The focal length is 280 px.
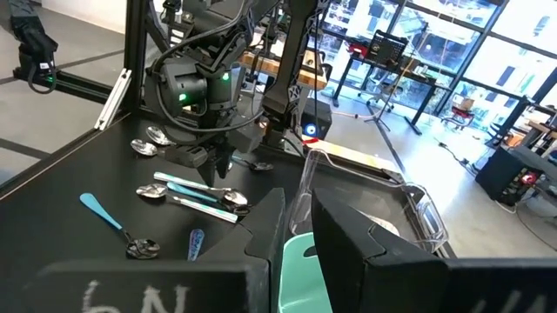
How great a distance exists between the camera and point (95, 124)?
0.603 meters

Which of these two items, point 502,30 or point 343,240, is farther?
point 502,30

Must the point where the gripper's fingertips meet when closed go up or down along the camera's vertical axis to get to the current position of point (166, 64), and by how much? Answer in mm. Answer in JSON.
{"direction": "up", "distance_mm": 129}

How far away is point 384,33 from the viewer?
3.662 m

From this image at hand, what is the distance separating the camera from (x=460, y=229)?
7.423ft

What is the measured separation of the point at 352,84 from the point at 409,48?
90.3 centimetres

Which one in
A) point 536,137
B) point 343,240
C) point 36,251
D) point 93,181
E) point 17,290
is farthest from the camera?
point 536,137

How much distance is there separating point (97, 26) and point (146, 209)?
474.4cm

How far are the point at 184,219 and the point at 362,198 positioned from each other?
1.342 ft

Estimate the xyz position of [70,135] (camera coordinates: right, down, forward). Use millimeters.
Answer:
(-1417, -122, 1925)

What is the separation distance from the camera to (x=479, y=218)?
250.3 cm

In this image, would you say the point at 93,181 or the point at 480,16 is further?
the point at 480,16

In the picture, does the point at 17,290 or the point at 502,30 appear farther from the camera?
the point at 502,30

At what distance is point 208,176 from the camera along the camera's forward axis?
0.475m

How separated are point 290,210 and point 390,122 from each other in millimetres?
4097

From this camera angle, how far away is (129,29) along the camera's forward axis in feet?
1.988

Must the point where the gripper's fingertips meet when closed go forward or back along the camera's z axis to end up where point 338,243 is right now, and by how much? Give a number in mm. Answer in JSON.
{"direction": "back", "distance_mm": 35}

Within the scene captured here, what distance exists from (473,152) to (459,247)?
236.2cm

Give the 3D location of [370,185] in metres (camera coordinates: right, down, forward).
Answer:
(0.242, 0.084, 0.728)

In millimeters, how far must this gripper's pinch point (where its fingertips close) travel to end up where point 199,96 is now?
318

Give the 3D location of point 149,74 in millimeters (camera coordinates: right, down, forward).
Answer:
(-166, -103, 366)

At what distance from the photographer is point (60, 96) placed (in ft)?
7.615

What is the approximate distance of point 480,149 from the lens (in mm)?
3979

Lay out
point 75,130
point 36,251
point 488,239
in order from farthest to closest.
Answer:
1. point 488,239
2. point 75,130
3. point 36,251

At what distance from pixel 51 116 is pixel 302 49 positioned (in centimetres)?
223.3

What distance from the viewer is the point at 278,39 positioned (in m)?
1.651

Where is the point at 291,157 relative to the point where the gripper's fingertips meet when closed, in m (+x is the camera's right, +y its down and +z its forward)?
(0.027, -0.006, 0.616)
